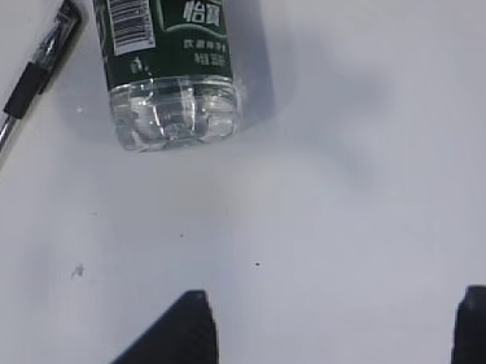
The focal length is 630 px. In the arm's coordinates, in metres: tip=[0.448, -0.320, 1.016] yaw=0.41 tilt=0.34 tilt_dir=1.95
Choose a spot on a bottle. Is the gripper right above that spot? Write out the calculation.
Bottle: pixel (163, 17)
Where the gripper would land: (320, 185)
Gap right in the image: about -0.070 m
Gap up in the image: about 0.082 m
Image right, in the arm's axes = (cos(yaw), sin(yaw)) = (cos(0.41), sin(0.41)) = (0.917, 0.399)
Image up, in the arm's axes = (-sin(yaw), cos(yaw)) = (-0.399, 0.917)
Move = gap right * image right + gap up * image up = -0.070 * (0.917, 0.399) + 0.082 * (-0.399, 0.917) = (-0.097, 0.047) m
Target = tip + move = (0.448, -0.320) + (-0.097, 0.047) = (0.351, -0.273) m
Distance to move = sqrt((-0.097)^2 + 0.047^2) = 0.108 m
Lined up (within 0.02 m)? 0.108 >= 0.02, so no
